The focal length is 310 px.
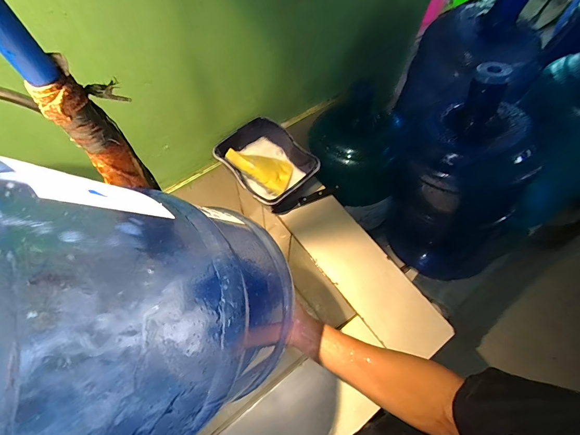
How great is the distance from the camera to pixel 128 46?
0.451 m

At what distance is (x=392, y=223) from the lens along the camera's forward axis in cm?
89.6

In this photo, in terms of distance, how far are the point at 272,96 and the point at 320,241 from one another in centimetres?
36.4

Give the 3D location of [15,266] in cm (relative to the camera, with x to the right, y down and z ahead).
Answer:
(-11.6, 2.1, 13.0)

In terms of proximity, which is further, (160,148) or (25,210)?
(160,148)

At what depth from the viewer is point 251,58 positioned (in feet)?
2.080

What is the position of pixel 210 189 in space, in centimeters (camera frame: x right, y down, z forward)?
(-20.9, -7.4, 80.3)

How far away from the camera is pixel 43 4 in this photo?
1.145 ft

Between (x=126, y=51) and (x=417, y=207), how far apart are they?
0.717m

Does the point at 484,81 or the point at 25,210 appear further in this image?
the point at 484,81

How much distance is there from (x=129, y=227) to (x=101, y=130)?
10.0 cm

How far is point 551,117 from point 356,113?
426mm

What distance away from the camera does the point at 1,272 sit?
0.124 metres

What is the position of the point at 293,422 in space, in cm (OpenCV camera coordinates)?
(0.7, 35.0, 52.5)

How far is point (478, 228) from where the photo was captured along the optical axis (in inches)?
31.47

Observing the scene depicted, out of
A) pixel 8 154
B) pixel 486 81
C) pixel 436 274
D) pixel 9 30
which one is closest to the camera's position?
pixel 9 30

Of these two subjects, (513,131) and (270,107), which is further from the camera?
(270,107)

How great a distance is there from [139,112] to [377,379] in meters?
0.569

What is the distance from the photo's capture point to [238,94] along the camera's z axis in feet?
2.234

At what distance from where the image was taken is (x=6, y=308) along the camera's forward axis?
0.125m

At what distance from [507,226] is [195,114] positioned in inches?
31.36

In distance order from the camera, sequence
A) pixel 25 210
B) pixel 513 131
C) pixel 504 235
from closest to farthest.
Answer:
pixel 25 210 → pixel 513 131 → pixel 504 235

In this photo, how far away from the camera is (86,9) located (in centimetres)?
38.5
